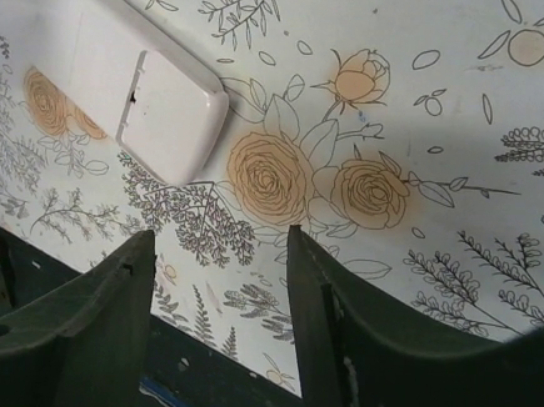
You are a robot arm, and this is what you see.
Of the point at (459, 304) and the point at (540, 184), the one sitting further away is the point at (459, 304).
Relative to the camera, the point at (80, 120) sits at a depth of 0.246 m.
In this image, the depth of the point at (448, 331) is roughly 0.081 m.
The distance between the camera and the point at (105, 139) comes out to 0.240 m.
